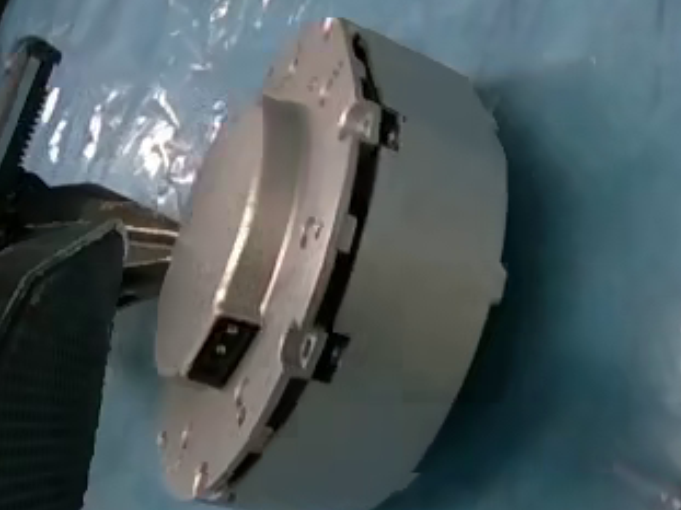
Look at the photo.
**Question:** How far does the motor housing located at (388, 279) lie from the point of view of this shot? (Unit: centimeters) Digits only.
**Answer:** 13

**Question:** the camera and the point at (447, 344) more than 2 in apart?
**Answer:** yes

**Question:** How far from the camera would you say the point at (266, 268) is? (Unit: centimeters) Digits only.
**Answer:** 14

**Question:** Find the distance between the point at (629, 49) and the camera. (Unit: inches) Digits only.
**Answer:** 6

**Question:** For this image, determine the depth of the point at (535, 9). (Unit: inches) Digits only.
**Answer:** 7

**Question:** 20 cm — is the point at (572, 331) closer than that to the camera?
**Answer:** yes

